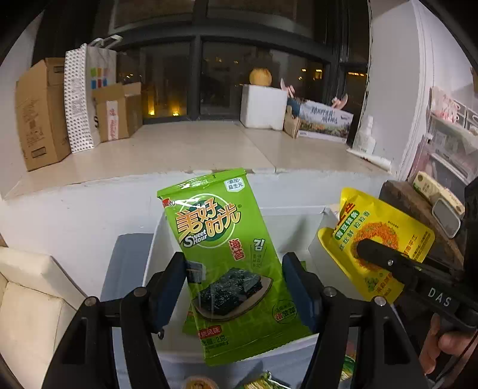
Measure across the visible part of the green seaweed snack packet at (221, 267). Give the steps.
Actual span: about 6.1 cm
Edges: (187, 280), (274, 248)
Apparent span = sqrt((274 - 187)^2 + (280 - 248)^2) = 93 px
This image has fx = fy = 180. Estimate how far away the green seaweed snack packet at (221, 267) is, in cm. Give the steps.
Depth = focal length * actual span / apparent span = 180 * 6.1 / 93 = 11.8 cm
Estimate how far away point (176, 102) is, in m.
0.717
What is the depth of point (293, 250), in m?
0.358
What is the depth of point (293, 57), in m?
0.662
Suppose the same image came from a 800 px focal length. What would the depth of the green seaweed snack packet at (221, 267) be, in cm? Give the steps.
Depth = focal length * actual span / apparent span = 800 * 6.1 / 93 = 52.5 cm
